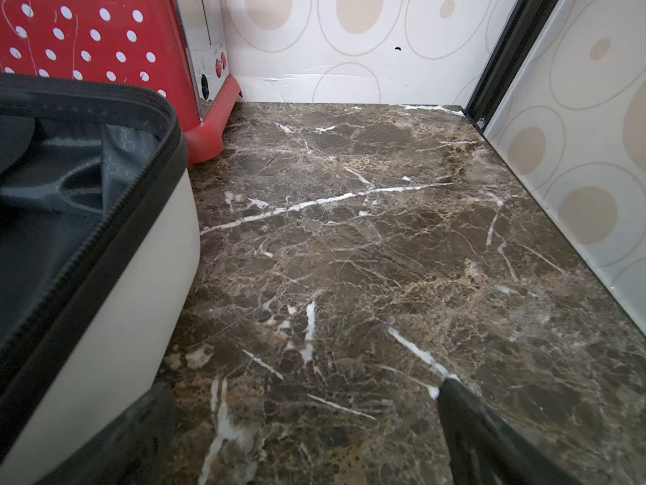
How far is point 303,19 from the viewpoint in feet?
1.114

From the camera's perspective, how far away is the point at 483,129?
17.47 inches

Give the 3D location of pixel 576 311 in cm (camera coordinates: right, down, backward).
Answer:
(18.4, 4.7, -21.1)

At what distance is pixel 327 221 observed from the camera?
0.241 metres

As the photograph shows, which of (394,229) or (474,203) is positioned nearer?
(394,229)

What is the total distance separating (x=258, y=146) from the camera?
298mm

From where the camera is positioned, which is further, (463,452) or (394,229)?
(394,229)

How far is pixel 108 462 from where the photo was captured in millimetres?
61

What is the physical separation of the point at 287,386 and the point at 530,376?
15.1 cm

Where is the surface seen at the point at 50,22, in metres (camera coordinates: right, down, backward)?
(-0.184, -0.138, -0.170)

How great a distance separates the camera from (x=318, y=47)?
363mm

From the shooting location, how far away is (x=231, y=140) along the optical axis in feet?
0.985

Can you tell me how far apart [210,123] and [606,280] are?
1.368 feet

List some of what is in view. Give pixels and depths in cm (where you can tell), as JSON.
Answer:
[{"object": "suitcase", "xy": [119, 336]}, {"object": "tabletop", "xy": [380, 252], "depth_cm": 22.6}]

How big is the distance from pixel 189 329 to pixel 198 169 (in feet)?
0.519

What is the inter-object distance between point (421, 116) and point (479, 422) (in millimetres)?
366

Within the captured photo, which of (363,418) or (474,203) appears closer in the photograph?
(363,418)

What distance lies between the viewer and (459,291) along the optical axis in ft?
0.694
